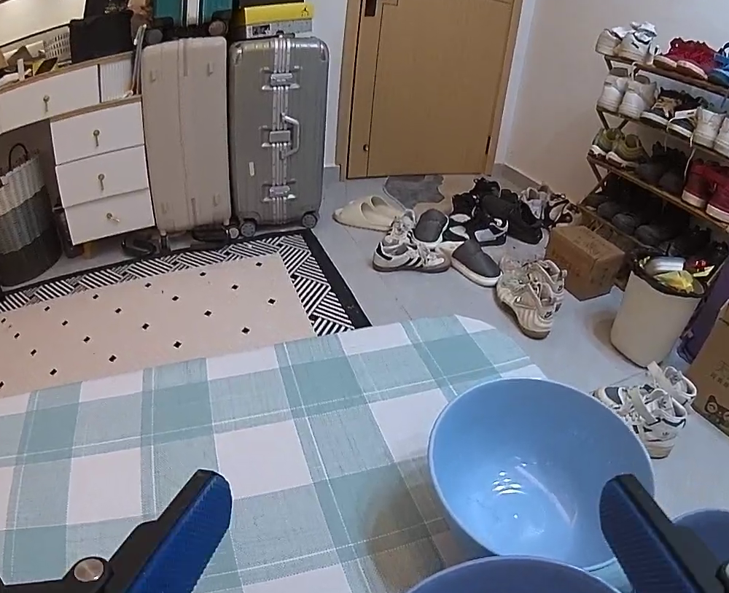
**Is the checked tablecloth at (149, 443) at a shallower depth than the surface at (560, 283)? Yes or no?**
Yes

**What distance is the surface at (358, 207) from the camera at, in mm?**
2266 mm

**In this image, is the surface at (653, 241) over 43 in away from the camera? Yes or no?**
Yes

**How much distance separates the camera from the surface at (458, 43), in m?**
2.427 m

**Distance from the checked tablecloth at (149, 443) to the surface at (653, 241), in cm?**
194.4 cm

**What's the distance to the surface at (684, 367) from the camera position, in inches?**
55.6 in

